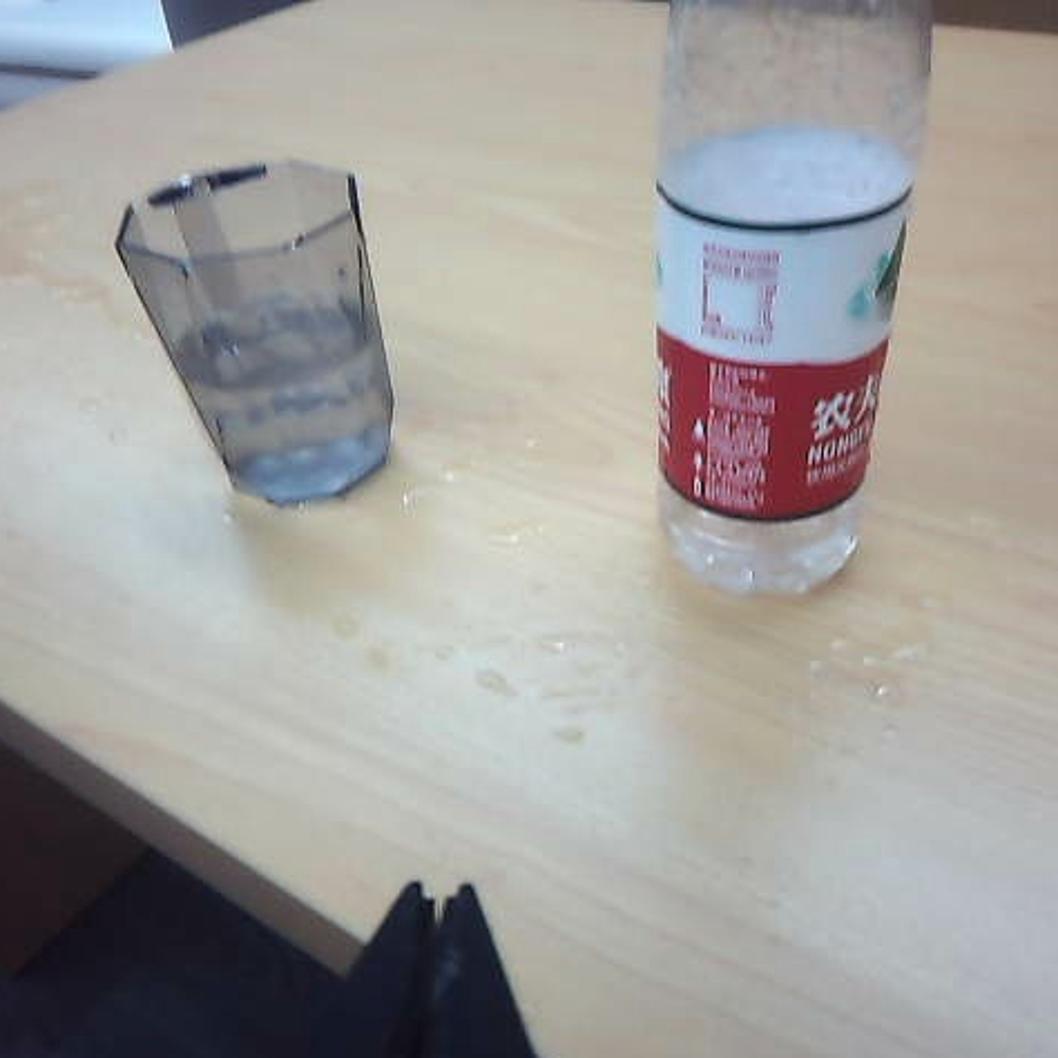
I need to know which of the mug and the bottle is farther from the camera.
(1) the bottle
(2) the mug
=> 2
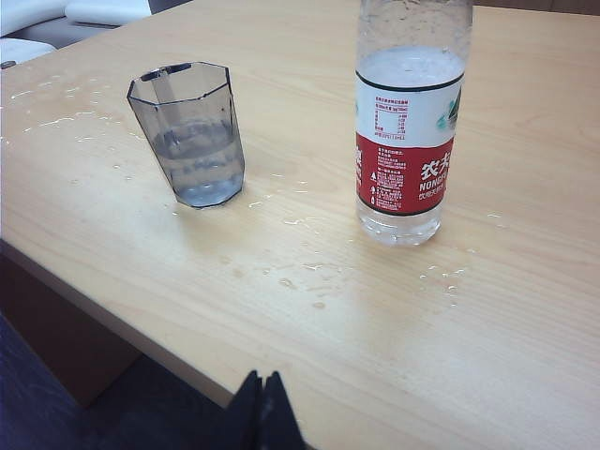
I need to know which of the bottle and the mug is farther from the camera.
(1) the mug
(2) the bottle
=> 1
